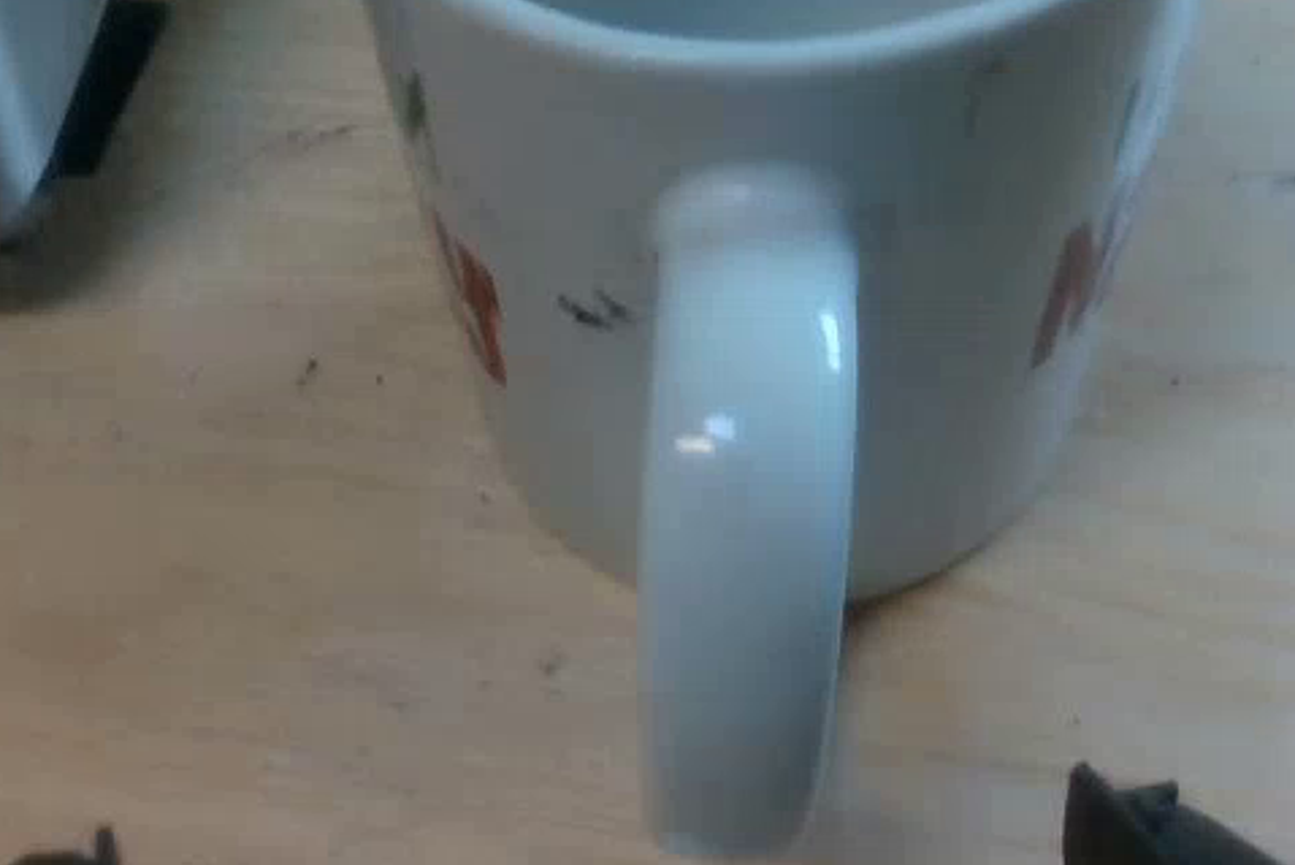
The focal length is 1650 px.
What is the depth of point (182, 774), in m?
0.207
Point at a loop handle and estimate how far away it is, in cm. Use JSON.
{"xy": [746, 519], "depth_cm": 12.8}
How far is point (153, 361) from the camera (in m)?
0.238
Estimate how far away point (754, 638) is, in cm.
13.1
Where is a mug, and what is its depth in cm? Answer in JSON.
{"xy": [768, 220], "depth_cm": 13.4}
